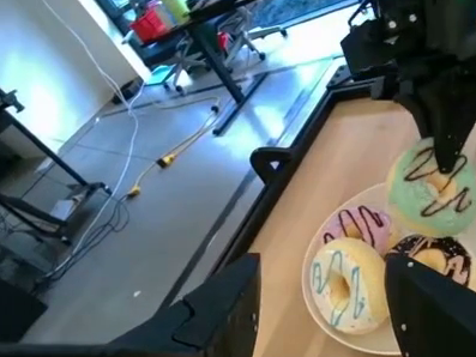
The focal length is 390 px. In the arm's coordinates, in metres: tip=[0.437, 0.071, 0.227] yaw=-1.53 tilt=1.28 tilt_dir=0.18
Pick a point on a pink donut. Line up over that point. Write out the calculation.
Pink donut: pixel (367, 223)
Spot straight below the gripper: below the image
Error right in the image ≈ -0.011 m
Error up in the image ≈ 0.223 m
Image right, in the arm's axes = (cos(yaw), sin(yaw)) = (cos(-1.53), sin(-1.53)) = (0.041, -0.999)
Image up, in the arm's axes = (-sin(yaw), cos(yaw)) = (0.999, 0.041)
Move = error right × image right + error up × image up = -0.011 × (0.041, -0.999) + 0.223 × (0.999, 0.041) = (0.222, 0.020) m
New position = tip + move = (0.437, 0.071) + (0.222, 0.020) = (0.659, 0.091) m
Distance to move = √(0.222² + 0.020²) = 0.223 m
Lined up before moving (within 0.02 m)? 0.223 ≥ 0.02, so no
